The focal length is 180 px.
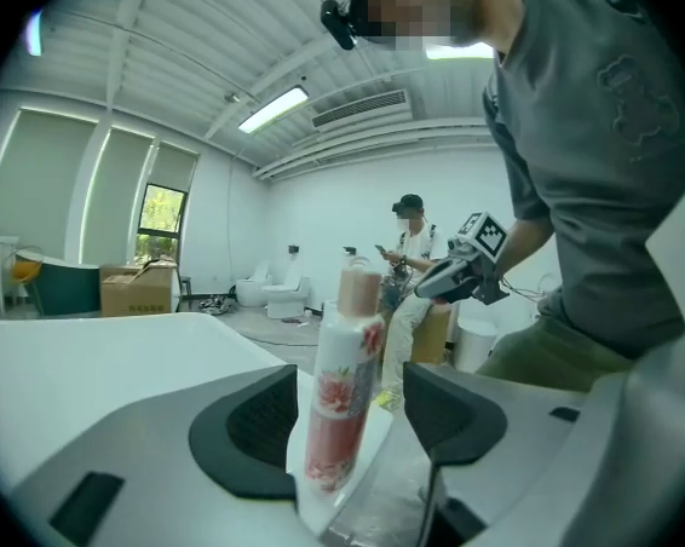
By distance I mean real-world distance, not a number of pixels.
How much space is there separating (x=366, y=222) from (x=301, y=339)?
1.684 m

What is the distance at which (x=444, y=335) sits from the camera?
1.200 m

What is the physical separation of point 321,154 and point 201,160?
7.037 ft

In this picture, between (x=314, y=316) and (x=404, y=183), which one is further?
(x=314, y=316)

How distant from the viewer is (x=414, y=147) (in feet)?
6.610

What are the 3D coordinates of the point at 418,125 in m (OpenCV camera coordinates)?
(0.803, -1.637, 1.592)

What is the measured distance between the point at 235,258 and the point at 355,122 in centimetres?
299.1

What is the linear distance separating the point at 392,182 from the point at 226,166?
117.90 inches

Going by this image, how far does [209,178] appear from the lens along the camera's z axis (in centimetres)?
265.8

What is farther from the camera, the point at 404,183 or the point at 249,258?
the point at 249,258

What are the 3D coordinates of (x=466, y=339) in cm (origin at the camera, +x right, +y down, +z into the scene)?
(102.2, 54.1, 126.1)

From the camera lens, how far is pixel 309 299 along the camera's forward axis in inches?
112.28

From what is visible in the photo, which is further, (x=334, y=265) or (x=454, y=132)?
(x=334, y=265)

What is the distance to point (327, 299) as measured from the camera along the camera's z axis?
266.6 cm

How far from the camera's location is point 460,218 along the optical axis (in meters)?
1.788

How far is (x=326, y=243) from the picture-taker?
2745 mm

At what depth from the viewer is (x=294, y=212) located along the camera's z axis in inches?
124.06
